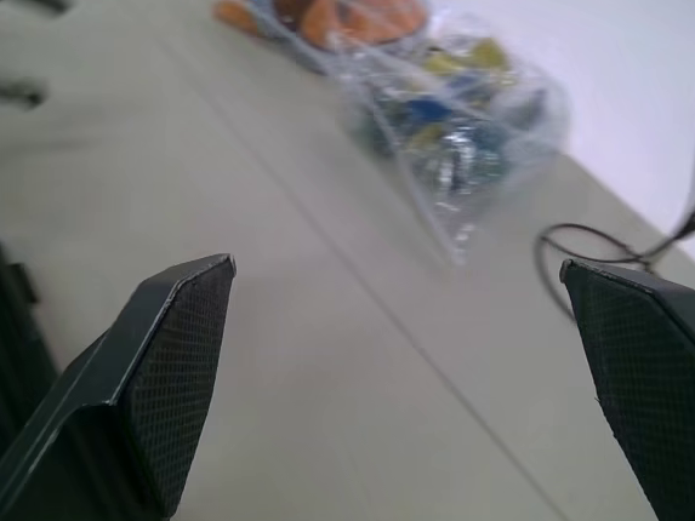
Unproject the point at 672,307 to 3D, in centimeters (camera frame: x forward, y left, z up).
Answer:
(7.2, -4.8, -0.7)

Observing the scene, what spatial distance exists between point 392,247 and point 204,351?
34.0 centimetres

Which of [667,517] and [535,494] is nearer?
[667,517]

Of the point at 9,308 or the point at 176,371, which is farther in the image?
the point at 9,308

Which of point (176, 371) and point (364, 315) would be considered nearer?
point (176, 371)

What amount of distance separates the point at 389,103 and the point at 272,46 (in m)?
0.191

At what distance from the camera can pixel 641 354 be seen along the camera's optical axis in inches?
3.05

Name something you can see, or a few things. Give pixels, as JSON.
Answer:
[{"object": "bags", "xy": [431, 104]}]

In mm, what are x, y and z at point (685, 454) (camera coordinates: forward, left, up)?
(67, -46, -27)

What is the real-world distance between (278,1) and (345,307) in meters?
0.372

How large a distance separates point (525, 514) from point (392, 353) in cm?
12.5

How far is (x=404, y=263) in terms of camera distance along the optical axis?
408 millimetres

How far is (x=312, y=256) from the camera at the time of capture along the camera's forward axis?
0.377 m

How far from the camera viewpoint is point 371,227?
1.392ft

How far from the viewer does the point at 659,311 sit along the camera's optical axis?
7.3 cm

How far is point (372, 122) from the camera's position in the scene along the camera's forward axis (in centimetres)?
46.0

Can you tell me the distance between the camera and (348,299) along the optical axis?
0.361 meters

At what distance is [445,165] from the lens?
16.97 inches
